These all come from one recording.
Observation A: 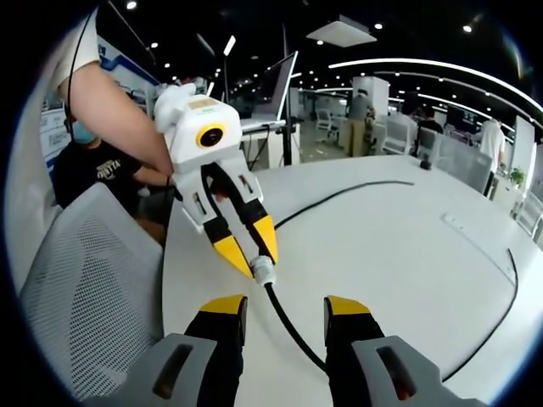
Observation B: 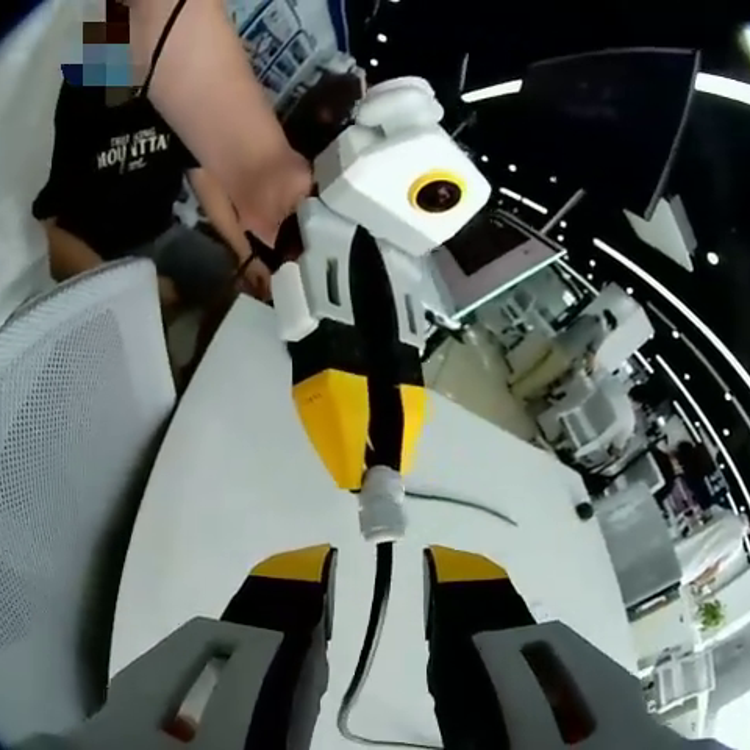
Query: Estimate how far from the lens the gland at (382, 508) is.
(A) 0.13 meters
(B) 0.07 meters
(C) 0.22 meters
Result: A
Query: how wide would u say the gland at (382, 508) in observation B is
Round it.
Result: 0.02 meters
